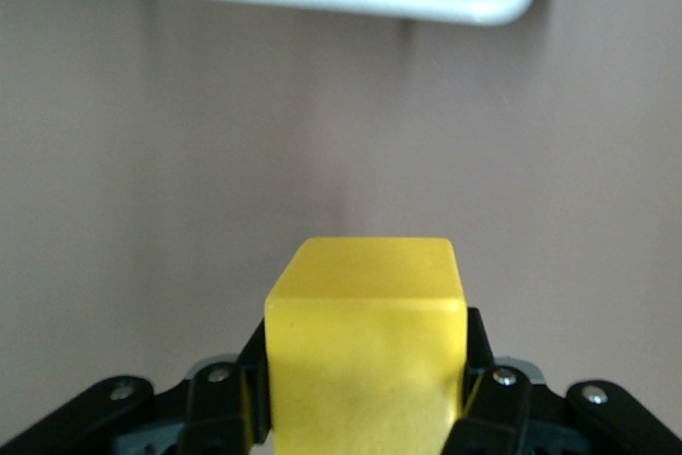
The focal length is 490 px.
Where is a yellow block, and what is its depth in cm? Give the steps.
Pixel: (365, 312)
Endpoints: (267, 348), (465, 348)
Span in pixels = 465 - 267 = 198 px
Actual span ≈ 4.9 cm
Depth = focal length * actual span / span in pixels = 490 * 4.9 / 198 = 12.1 cm
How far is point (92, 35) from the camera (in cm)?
31.4
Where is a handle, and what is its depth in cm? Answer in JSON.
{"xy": [496, 3], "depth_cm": 19.1}
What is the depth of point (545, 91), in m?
0.344
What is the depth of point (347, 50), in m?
0.328
